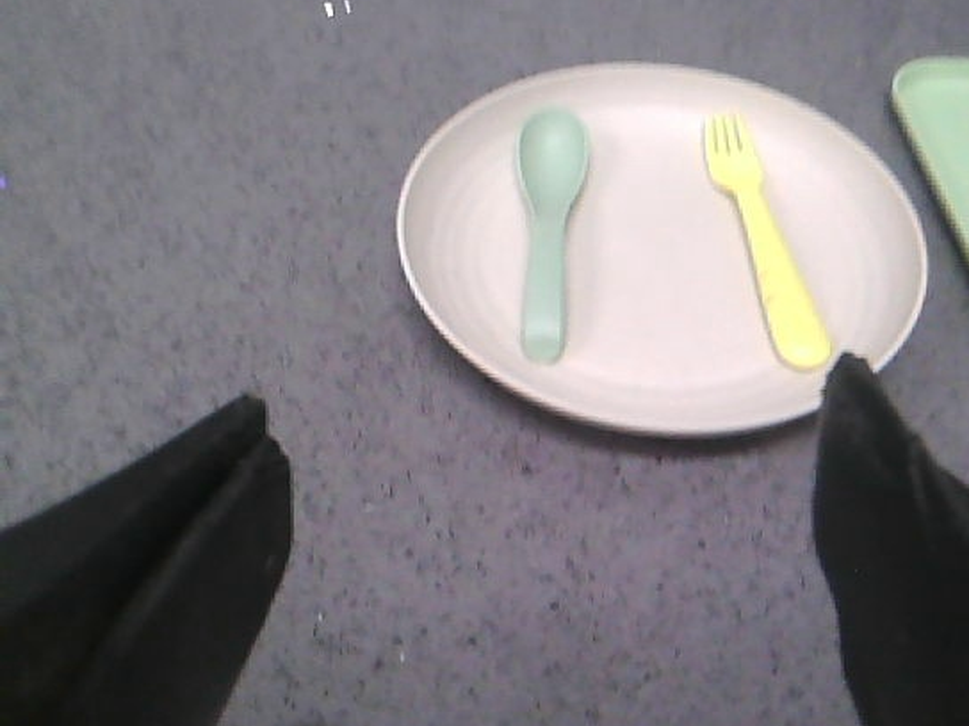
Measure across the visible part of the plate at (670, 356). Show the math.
Real span: about 21.9 cm
Opposite edges: (397, 217), (925, 283)
Span in pixels = sqrt((925 - 397)^2 + (283 - 217)^2) = 532 px
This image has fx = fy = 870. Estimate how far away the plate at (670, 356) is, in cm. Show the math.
Distance from the camera = focal length * real span / span in pixels = 870 * 21.9 / 532 = 35.8 cm
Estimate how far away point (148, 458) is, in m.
0.086
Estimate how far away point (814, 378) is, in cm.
34.5
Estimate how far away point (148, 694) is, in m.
0.076
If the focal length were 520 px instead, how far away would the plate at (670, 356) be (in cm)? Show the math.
Distance from the camera = focal length * real span / span in pixels = 520 * 21.9 / 532 = 21.4 cm
